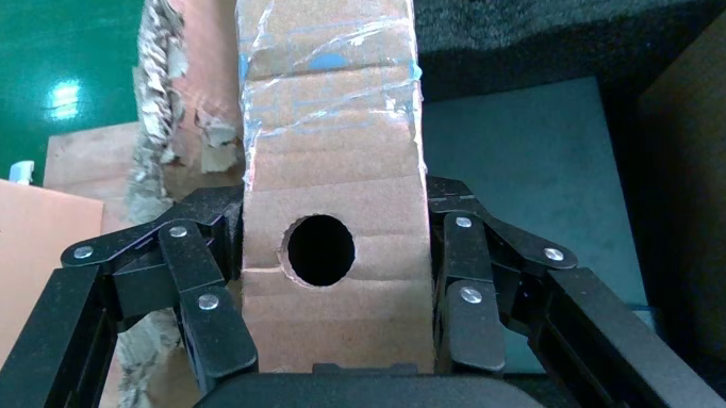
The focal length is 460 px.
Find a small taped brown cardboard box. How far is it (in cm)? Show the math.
Location: (327, 41)
Edge pixels: (247, 157), (421, 152)
Apparent size = √((421 - 247)² + (157 - 152)²) = 174 px
Actual size ≈ 5.0 cm
Distance = focal length × actual size / apparent size = 460 × 5.0 / 174 = 13.2 cm
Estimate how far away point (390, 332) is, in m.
0.12
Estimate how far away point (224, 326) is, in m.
0.09
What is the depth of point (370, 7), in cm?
13.6
